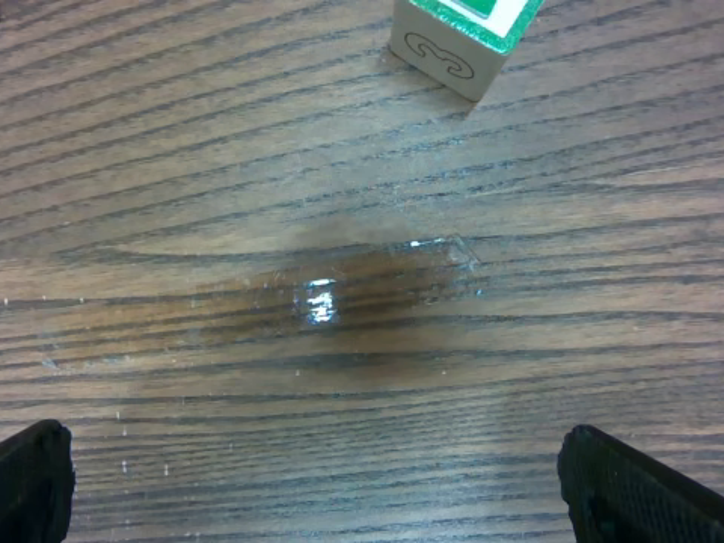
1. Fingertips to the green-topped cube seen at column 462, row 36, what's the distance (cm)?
9.3 cm
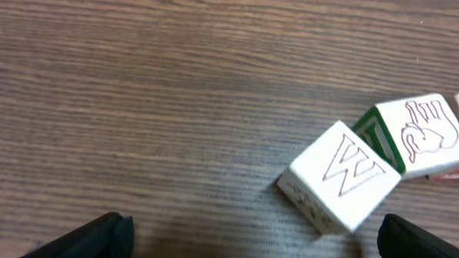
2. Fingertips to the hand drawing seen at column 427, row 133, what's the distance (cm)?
8.0 cm
